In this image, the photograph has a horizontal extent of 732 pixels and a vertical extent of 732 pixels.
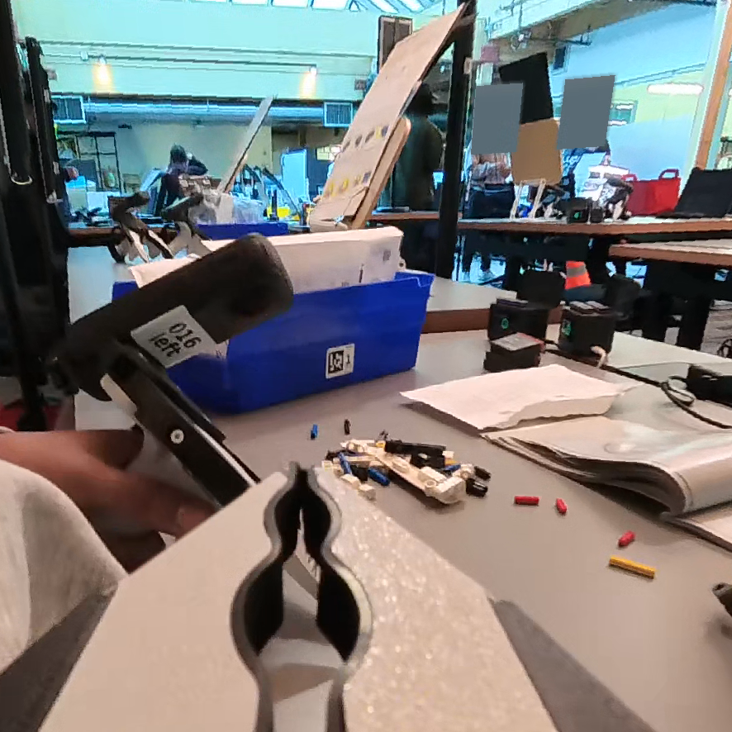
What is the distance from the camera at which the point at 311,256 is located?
66.6 cm

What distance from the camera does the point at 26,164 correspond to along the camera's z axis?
2.729ft

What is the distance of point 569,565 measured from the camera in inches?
14.06

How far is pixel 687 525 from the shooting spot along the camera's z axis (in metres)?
0.41

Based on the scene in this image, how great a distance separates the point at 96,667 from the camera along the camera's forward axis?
0.07m
